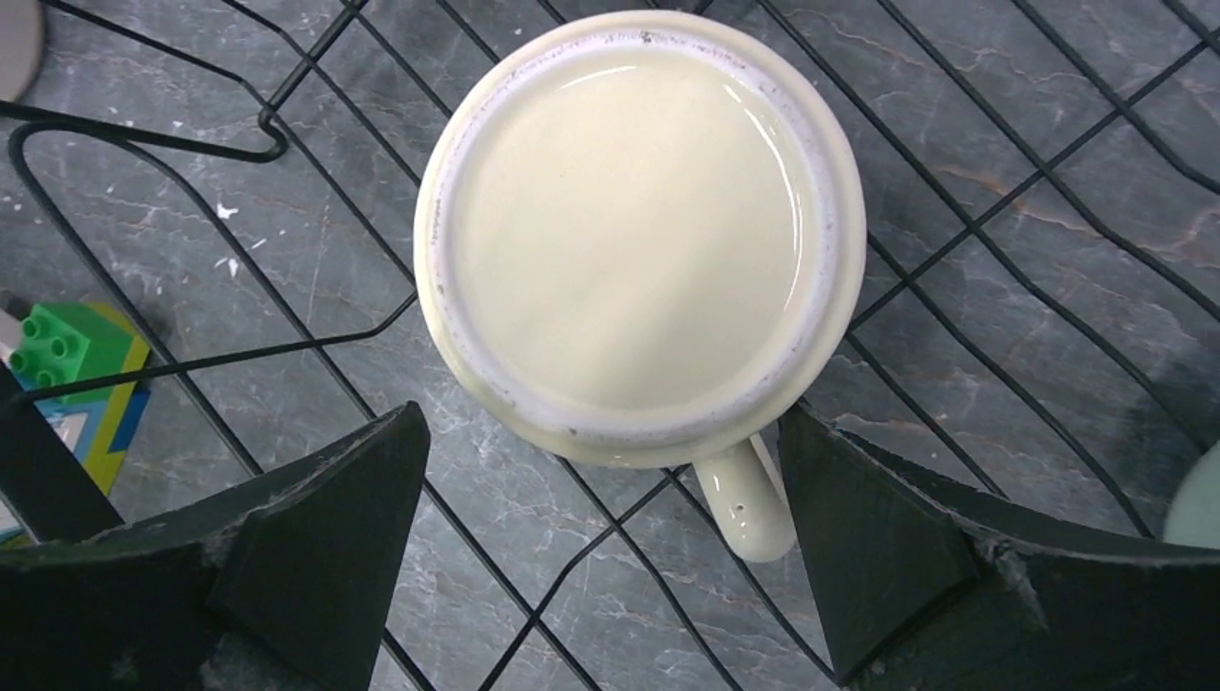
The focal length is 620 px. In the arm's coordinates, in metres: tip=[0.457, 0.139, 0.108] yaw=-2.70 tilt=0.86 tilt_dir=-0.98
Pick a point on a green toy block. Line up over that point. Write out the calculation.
Green toy block: at (74, 349)
Spot straight below the gripper: (600, 417)
Offset right in the picture ≈ -0.233 m
Offset up in the picture ≈ 0.013 m
Picture right, in the arm's axes = (cos(yaw), sin(yaw)) = (cos(-2.70), sin(-2.70)) = (-0.904, -0.427)
Picture up, in the arm's axes = (-sin(yaw), cos(yaw)) = (0.427, -0.904)
Move = offset right * picture right + offset up * picture up = -0.233 * (-0.904, -0.427) + 0.013 * (0.427, -0.904) = (0.216, 0.088) m
New position = tip + move = (0.457, 0.139) + (0.216, 0.088) = (0.673, 0.227) m
Distance to move = sqrt(0.216^2 + 0.088^2) = 0.233 m
Already lined up (within 0.02 m)? 0.233 >= 0.02, so no
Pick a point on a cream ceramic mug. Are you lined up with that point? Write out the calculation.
Cream ceramic mug: at (642, 205)
Spot straight below the gripper: (600, 417)
Offset right in the picture ≈ 0.012 m
Offset up in the picture ≈ 0.049 m
Picture right, in the arm's axes = (cos(yaw), sin(yaw)) = (cos(-2.70), sin(-2.70)) = (-0.904, -0.427)
Picture up, in the arm's axes = (-sin(yaw), cos(yaw)) = (0.427, -0.904)
Move = offset right * picture right + offset up * picture up = 0.012 * (-0.904, -0.427) + 0.049 * (0.427, -0.904) = (0.010, -0.049) m
New position = tip + move = (0.457, 0.139) + (0.010, -0.049) = (0.467, 0.090) m
Distance to move = sqrt(0.010^2 + (-0.049)^2) = 0.050 m
Lined up (within 0.02 m)? 0.050 >= 0.02, so no
